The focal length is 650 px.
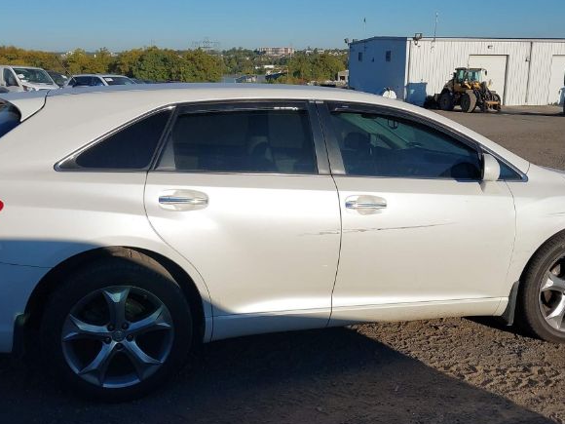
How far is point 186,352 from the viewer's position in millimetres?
3592

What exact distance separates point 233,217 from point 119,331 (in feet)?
2.78

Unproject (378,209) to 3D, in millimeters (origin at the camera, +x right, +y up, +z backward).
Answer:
(551, 17, -3749)

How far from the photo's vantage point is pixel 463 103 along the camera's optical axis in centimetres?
3327

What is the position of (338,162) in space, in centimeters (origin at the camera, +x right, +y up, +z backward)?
(33, 29, -381)

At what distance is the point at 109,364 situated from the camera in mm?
3530

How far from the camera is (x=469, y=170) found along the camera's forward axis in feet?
13.4

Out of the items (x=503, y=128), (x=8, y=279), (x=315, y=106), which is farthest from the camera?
(x=503, y=128)

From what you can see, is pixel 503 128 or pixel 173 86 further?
pixel 503 128

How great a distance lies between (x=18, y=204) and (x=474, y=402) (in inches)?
103

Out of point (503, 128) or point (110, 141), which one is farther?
point (503, 128)

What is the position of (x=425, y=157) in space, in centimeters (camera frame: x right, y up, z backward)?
(90, 34, -413)

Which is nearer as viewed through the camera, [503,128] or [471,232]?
[471,232]

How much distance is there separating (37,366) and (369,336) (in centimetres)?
213

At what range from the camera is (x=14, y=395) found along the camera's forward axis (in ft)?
11.9

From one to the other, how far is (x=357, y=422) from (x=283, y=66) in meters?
62.4

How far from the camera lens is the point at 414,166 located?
4.05 meters

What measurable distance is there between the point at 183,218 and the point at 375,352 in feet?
5.26

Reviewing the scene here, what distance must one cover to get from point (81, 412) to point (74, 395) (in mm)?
104

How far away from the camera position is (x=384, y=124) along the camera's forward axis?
13.7 feet

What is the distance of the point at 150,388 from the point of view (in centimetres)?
356

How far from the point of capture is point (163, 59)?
56.1m

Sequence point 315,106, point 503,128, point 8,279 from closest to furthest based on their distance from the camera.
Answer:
point 8,279 < point 315,106 < point 503,128
